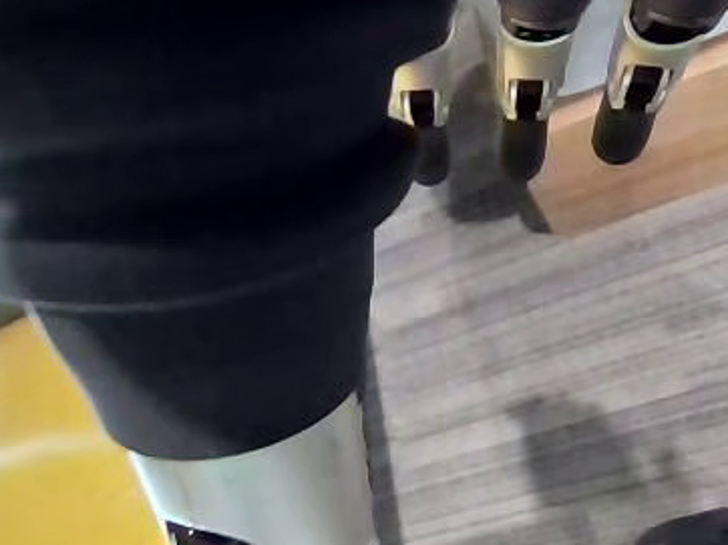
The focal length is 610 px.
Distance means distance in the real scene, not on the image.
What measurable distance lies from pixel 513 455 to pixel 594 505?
87mm

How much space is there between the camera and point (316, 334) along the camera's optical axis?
0.07 meters

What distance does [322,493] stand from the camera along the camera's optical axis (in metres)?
0.09

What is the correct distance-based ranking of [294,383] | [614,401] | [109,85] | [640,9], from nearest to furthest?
[109,85] → [294,383] → [640,9] → [614,401]

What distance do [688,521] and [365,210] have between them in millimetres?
556

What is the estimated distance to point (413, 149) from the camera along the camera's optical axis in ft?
0.23

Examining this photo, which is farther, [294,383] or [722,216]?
[722,216]

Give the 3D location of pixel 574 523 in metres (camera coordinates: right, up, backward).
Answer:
(0.194, -0.231, -0.530)

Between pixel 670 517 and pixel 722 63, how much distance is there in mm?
374

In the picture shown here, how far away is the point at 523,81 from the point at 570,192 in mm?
413

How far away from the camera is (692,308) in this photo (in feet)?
1.78

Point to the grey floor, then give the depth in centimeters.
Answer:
(708, 328), 53.2 centimeters

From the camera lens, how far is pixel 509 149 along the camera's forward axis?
0.20 m

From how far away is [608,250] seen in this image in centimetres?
59.5

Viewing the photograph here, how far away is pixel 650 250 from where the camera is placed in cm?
57.6

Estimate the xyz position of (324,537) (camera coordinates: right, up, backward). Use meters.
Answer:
(-0.006, -0.039, -0.089)

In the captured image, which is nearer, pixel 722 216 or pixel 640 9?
pixel 640 9

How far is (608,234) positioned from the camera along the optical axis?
60.1 centimetres
